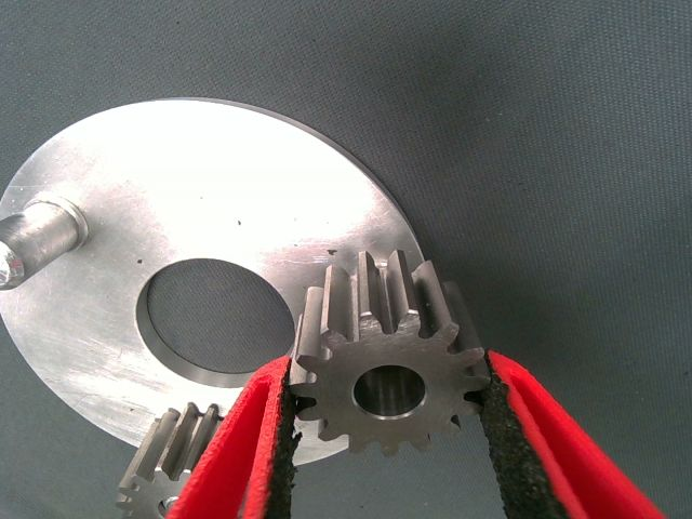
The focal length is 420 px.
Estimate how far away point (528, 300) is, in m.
0.13
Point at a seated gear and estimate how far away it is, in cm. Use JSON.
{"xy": [174, 470], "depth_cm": 12.7}
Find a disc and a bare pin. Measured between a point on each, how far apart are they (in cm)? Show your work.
Disc: at (217, 207), depth ≈ 11.3 cm
Bare pin: at (38, 239), depth ≈ 10.1 cm
Offset in the image plane ≈ 4.2 cm
Depth offset = 11.3 − 10.1 = 1.2 cm
Distance = √(offset in the image plane² + depth offset²) = √(4.2² + 1.2²) = 4.4 cm
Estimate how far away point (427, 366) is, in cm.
8.1
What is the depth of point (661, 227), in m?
0.12
